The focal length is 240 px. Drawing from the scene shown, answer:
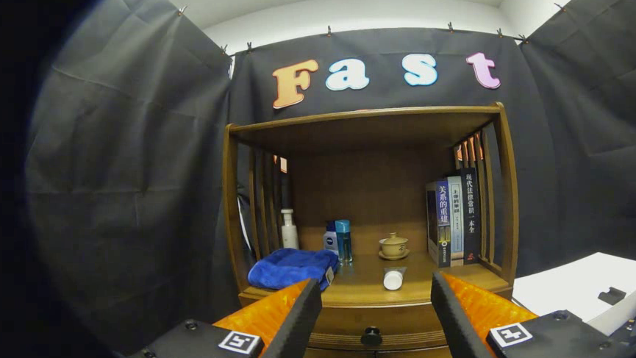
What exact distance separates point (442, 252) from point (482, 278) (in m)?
0.14

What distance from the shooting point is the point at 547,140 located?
90.1 cm

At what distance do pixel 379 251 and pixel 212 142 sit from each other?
42.83 inches

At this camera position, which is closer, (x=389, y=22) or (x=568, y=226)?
(x=568, y=226)

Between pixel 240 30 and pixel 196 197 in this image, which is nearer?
pixel 196 197

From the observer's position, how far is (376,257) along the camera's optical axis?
72.3cm

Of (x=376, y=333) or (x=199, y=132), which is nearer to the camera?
(x=376, y=333)

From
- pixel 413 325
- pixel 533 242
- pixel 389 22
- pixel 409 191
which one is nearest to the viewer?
pixel 413 325

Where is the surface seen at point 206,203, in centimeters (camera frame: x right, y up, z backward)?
(-58.8, -13.7, -116.0)

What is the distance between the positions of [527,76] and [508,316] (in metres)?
1.72

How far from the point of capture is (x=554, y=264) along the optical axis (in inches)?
31.65

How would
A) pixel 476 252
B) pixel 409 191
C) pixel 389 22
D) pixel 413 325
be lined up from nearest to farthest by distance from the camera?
1. pixel 413 325
2. pixel 476 252
3. pixel 409 191
4. pixel 389 22

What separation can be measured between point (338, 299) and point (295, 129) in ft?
1.42

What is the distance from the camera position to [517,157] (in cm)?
96.5

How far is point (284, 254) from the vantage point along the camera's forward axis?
606 mm

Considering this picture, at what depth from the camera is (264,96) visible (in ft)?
4.73

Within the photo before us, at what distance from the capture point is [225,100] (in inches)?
56.35

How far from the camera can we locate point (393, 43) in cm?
123.5

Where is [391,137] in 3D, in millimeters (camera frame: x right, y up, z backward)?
(193, 130, -613)

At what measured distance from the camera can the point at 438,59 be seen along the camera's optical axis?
1145 mm

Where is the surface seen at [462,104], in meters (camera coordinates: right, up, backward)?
(0.769, 0.488, -1.087)

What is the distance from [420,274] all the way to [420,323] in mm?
169

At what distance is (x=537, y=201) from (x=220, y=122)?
1926mm
